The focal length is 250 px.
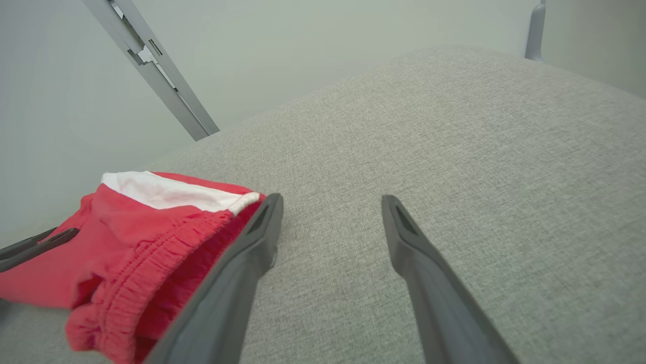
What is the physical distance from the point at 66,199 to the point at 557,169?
1.038 meters

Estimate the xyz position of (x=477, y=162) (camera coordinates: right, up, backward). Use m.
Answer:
(0.107, 0.013, -0.173)

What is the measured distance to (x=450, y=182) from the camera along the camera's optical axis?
0.168 meters

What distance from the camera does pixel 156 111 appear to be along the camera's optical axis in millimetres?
607

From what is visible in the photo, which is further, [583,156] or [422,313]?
[583,156]

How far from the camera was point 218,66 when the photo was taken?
57.7cm

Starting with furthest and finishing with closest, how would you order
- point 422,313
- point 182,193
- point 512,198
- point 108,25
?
point 108,25
point 182,193
point 512,198
point 422,313

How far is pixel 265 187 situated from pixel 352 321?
133 mm

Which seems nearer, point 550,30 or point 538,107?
point 538,107

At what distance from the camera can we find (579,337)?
0.096 m

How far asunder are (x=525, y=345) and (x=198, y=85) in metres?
0.691

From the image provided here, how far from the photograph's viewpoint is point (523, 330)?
0.342 feet

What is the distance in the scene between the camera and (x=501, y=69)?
0.253 m

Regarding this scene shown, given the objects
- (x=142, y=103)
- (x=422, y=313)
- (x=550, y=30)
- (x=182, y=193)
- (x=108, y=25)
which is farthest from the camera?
(x=550, y=30)

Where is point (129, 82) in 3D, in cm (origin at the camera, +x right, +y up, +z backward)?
(-44.5, 22.6, -55.5)

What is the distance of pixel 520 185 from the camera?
151 millimetres

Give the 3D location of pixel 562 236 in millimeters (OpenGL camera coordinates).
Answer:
(122, -28, -124)

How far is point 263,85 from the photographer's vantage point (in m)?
0.623

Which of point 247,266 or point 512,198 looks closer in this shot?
point 247,266

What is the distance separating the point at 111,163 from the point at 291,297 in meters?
0.764

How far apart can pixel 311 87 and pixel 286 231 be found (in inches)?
21.50

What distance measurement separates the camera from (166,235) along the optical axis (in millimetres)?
132

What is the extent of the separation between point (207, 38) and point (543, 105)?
1.990ft
